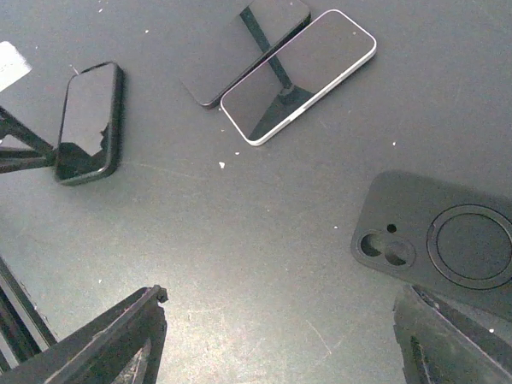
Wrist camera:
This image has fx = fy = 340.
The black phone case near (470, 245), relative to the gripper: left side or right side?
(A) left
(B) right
B
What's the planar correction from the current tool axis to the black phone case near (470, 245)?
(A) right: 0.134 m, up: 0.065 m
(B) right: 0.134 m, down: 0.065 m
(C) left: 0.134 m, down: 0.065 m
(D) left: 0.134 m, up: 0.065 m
B
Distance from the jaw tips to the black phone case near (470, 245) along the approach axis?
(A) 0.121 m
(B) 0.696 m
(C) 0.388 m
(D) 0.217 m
A
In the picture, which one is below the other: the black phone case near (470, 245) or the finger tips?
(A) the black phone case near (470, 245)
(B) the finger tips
B
